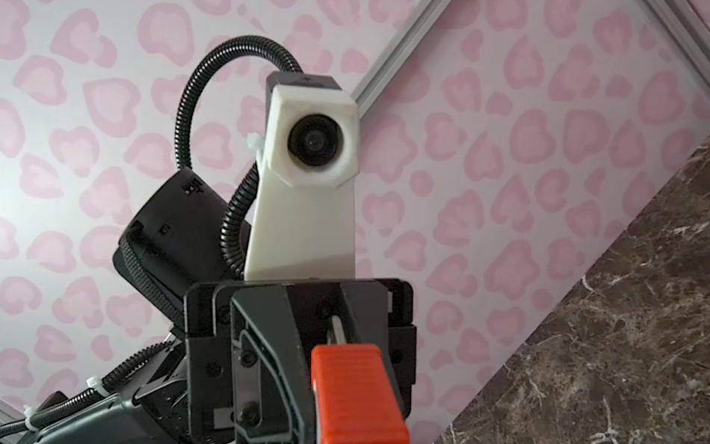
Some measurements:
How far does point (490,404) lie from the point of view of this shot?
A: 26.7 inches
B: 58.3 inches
A

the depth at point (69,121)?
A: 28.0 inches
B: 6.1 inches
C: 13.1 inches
A

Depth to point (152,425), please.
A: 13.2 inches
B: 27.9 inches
A

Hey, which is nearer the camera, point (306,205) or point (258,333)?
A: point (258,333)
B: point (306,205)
A

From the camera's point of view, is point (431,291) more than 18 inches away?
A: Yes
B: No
A

